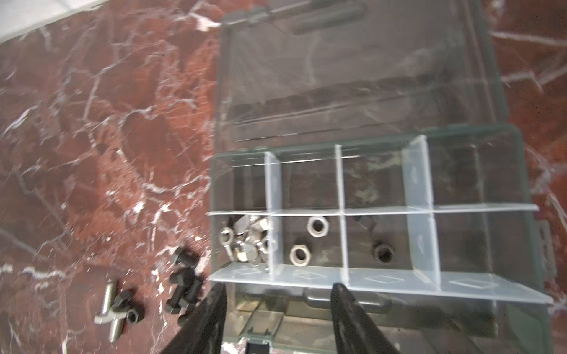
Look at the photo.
(1) The distance from the gripper fingertips to the silver nut at <317, 224> is what? Give it in millimeters. Roughly is fine.
Solution: approx 155 mm
